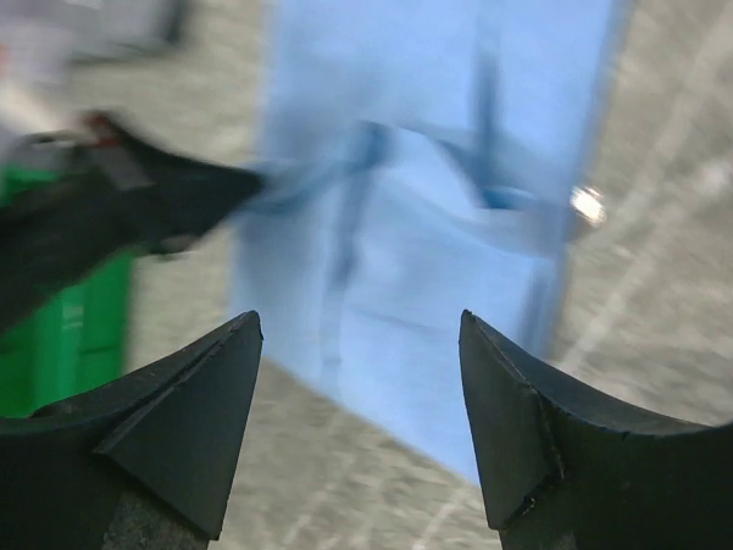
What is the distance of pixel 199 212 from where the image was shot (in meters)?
0.324

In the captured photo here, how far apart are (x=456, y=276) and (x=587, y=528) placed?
0.784 ft

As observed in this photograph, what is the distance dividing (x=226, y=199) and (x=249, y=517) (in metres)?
0.300

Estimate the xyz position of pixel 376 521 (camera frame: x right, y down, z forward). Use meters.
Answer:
(0.007, 0.186, 0.364)

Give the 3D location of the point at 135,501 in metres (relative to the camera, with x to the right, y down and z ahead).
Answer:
(-0.036, 0.035, 0.075)

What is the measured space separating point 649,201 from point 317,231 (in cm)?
21.6

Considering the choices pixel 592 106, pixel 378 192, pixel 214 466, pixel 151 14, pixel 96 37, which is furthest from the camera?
pixel 96 37

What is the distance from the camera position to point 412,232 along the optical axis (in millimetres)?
312

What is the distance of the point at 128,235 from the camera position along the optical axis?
0.984 ft

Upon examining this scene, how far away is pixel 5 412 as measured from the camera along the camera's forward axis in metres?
0.688

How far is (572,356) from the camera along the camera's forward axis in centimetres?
27.7

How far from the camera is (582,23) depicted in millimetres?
265

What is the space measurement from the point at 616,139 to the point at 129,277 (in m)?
0.510

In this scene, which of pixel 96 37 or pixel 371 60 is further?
pixel 96 37

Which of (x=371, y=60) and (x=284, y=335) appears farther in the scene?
(x=284, y=335)

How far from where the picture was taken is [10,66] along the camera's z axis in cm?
25.9

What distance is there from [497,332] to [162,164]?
0.264 m

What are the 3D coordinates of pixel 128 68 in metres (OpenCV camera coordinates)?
(-0.270, -0.234, 0.540)

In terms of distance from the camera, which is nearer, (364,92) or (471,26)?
(471,26)

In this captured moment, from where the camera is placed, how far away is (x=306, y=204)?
0.366 m

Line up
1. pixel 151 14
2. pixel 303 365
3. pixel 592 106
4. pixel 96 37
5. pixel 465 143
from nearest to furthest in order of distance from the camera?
pixel 592 106 < pixel 465 143 < pixel 303 365 < pixel 151 14 < pixel 96 37

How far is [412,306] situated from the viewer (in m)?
0.317

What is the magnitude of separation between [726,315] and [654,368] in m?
0.044
